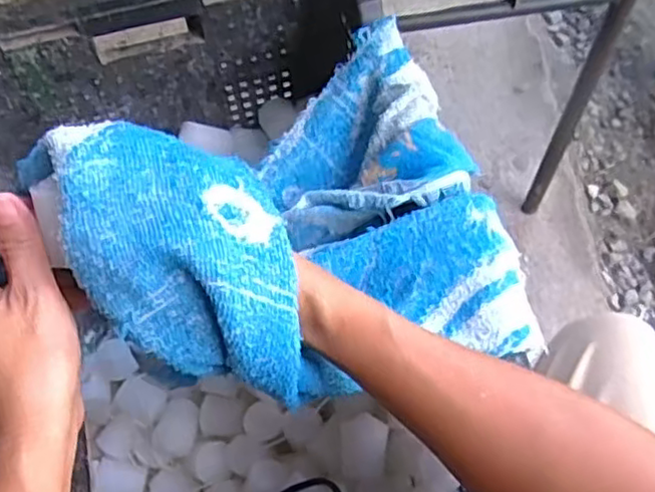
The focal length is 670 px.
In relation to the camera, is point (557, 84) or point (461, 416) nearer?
point (461, 416)

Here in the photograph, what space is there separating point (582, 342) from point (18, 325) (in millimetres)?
432

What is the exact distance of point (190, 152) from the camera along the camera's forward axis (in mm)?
337

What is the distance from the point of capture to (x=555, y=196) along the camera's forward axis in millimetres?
1139

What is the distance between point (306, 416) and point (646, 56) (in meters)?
1.067

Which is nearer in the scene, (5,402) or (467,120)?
(5,402)

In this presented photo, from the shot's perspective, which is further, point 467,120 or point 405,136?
point 467,120

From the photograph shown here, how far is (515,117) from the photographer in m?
1.247

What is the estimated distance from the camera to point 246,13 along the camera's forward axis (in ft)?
1.961

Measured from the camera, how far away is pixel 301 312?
1.076 feet

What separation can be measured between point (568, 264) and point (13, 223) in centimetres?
93.5

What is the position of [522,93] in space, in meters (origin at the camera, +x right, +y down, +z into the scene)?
(0.355, -0.276, 1.274)

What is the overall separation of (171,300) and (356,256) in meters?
0.141

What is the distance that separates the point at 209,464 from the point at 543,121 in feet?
2.942

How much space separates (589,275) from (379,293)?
764mm

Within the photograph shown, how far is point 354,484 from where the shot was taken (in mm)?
536

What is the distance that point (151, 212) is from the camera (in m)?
0.310

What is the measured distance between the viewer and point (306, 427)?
1.901ft

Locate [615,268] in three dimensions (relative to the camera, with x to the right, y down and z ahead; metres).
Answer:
(0.459, 0.037, 1.103)

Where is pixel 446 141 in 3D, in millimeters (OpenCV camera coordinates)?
(81, -71, 470)

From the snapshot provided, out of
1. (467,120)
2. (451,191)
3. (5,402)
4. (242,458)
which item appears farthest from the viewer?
(467,120)

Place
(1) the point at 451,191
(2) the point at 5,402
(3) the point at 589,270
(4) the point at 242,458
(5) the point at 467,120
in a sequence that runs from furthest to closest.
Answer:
1. (5) the point at 467,120
2. (3) the point at 589,270
3. (4) the point at 242,458
4. (1) the point at 451,191
5. (2) the point at 5,402

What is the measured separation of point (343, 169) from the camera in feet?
1.695
